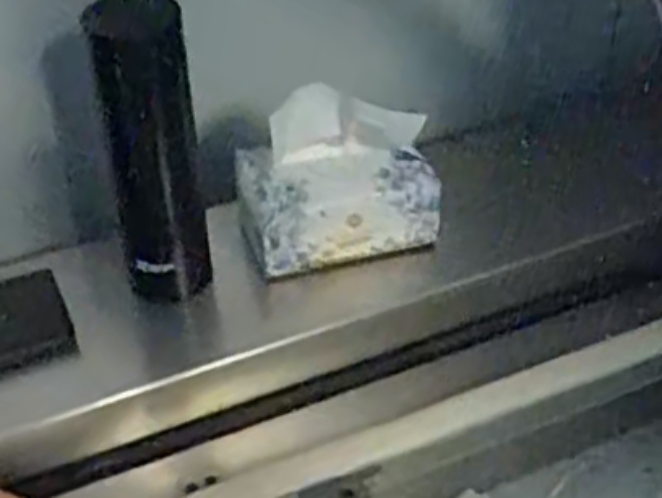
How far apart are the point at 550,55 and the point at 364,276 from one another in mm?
211

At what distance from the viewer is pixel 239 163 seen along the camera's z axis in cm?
69.9

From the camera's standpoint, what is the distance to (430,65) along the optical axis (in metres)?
0.776

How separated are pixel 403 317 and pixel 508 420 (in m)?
0.111

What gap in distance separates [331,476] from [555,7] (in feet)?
1.126

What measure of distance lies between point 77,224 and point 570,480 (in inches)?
20.53

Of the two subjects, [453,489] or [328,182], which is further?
[453,489]

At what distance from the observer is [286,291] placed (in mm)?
714

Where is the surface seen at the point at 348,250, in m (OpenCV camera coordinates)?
(0.013, 0.001, 0.712)

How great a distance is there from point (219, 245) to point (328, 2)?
23.2 centimetres

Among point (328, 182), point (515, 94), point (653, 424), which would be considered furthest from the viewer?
point (653, 424)

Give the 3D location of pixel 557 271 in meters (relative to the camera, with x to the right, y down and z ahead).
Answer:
(0.194, 0.019, 0.828)

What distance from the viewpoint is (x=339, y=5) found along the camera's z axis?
797 mm

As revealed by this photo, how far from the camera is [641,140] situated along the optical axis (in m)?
0.751

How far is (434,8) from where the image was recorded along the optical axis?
2.285 ft

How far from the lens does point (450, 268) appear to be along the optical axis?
0.734 metres

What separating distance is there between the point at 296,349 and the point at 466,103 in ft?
0.847

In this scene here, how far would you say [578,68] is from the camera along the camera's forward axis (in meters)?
0.691

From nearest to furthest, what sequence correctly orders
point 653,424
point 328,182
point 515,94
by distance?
point 328,182 → point 515,94 → point 653,424

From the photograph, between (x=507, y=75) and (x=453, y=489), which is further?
(x=453, y=489)

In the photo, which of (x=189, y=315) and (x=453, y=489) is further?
(x=453, y=489)

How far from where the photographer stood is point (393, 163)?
707 millimetres

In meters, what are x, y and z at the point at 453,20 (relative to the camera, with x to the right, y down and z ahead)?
(0.088, -0.165, 0.693)
